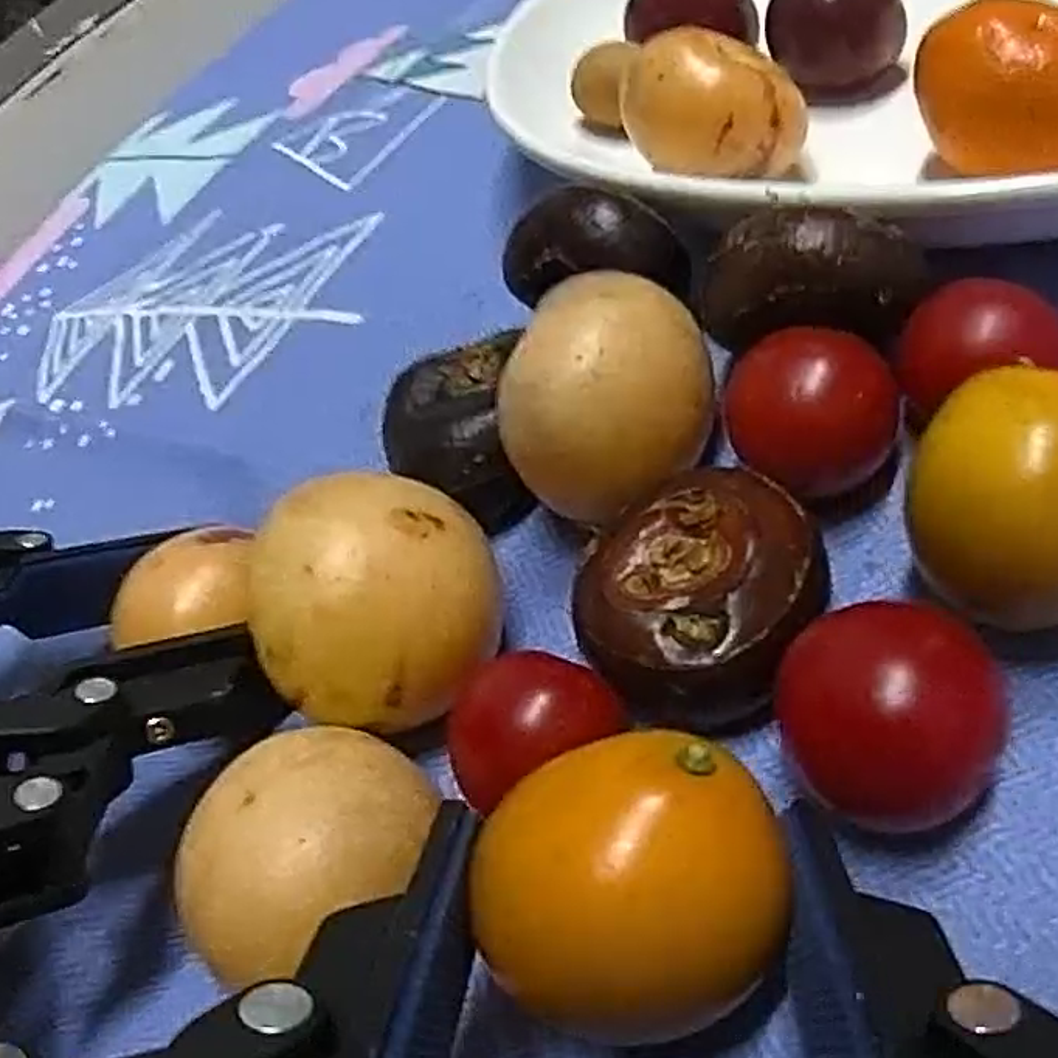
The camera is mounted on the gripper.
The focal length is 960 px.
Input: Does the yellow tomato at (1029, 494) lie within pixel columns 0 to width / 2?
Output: no
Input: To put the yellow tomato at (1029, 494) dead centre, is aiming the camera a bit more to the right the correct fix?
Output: yes
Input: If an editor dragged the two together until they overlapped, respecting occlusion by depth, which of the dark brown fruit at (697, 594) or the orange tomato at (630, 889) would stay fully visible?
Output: the orange tomato
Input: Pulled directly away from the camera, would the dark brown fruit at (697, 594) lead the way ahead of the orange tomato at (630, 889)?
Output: yes
